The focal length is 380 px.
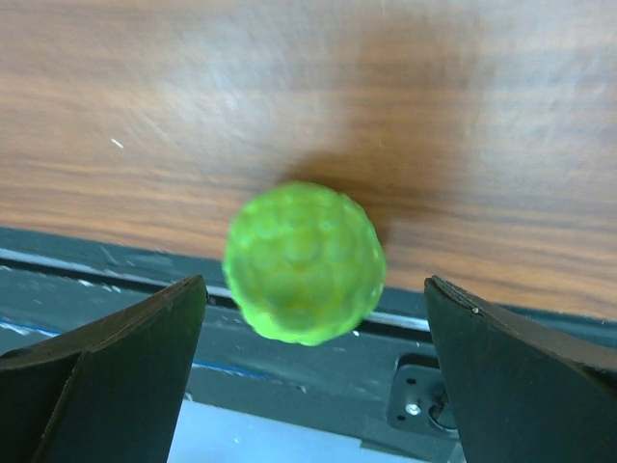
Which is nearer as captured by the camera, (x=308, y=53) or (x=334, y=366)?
(x=308, y=53)

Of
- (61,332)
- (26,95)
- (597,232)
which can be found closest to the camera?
(597,232)

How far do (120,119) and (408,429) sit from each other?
269 mm

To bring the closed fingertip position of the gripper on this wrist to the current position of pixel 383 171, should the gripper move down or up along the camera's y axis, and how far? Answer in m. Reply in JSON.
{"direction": "up", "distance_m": 0.050}

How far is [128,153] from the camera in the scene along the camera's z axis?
206 millimetres

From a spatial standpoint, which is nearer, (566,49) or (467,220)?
(566,49)

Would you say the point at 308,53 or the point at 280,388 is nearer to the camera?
the point at 308,53

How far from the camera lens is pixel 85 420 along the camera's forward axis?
0.073 m

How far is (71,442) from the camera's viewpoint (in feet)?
0.231

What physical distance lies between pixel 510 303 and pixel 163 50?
0.218 meters

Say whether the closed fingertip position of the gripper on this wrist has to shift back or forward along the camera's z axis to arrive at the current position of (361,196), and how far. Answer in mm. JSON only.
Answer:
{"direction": "forward", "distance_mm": 42}

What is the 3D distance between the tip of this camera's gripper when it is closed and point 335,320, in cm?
1.8

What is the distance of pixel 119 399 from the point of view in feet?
0.281

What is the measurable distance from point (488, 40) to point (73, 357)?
0.167m

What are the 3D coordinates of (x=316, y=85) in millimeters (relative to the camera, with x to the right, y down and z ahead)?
(0, -67, 167)

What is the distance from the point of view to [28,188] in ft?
0.773

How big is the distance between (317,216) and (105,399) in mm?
98

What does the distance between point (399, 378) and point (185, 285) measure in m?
0.165

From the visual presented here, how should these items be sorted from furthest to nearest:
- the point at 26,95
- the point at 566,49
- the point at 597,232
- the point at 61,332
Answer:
the point at 61,332
the point at 26,95
the point at 597,232
the point at 566,49

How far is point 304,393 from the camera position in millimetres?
279

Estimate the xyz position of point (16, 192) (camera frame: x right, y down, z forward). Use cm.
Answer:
(-19.2, -2.9, 24.0)

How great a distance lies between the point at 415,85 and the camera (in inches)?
6.25

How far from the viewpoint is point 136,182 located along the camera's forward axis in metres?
0.216

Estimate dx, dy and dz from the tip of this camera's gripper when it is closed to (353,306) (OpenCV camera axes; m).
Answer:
(0.017, 0.011, 0.008)

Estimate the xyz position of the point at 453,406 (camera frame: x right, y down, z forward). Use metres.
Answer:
(0.043, 0.053, 0.118)

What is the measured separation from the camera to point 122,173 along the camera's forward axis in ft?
0.703

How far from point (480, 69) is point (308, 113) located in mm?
74
